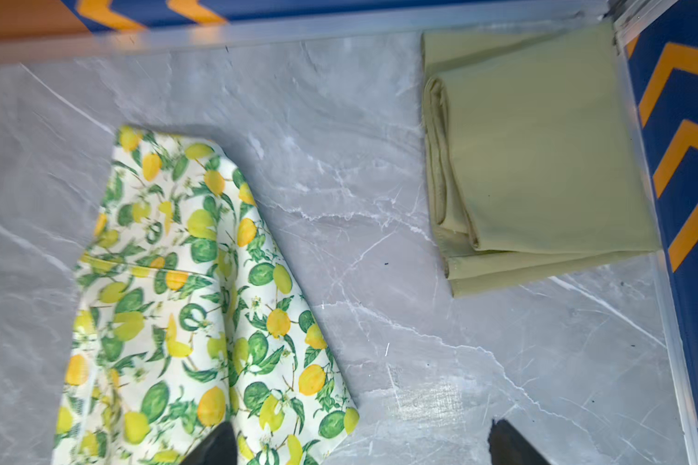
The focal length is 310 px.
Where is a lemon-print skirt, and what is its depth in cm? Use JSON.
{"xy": [198, 347], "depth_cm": 22.4}
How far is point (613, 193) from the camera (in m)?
0.29
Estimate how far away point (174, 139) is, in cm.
28.4
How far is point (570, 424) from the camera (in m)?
0.30
